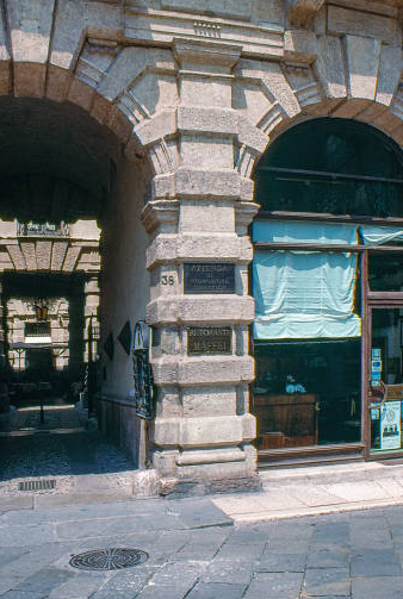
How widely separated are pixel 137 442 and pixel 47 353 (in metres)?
19.8

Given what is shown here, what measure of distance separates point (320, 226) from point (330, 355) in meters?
1.78

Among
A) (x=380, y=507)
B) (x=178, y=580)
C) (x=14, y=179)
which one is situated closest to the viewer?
(x=178, y=580)

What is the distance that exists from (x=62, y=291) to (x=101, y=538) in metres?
19.3

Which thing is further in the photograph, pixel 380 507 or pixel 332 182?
pixel 332 182

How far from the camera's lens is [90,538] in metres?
6.32

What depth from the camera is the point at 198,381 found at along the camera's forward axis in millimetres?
7768

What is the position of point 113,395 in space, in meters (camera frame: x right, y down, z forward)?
(-1.68, 1.85, 13.17)

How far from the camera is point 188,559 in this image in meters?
5.63

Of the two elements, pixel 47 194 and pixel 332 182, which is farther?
pixel 47 194

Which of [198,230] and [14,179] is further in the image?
[14,179]

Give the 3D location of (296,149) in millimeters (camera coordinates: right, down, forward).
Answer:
(1287, -2040, 9141)

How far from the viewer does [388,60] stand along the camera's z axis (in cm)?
898

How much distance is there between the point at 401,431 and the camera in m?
9.46

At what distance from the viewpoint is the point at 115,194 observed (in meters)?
13.4

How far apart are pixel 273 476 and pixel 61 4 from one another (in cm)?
613

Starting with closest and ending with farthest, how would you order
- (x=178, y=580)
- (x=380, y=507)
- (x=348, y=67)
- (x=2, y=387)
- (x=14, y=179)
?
(x=178, y=580)
(x=380, y=507)
(x=348, y=67)
(x=14, y=179)
(x=2, y=387)

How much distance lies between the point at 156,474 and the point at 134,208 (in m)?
4.75

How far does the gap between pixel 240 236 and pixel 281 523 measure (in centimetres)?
333

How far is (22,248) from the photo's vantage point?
19996mm

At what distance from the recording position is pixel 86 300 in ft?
70.7

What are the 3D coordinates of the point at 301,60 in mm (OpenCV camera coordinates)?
(1270, -3059, 8557)

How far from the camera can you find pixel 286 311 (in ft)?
29.0
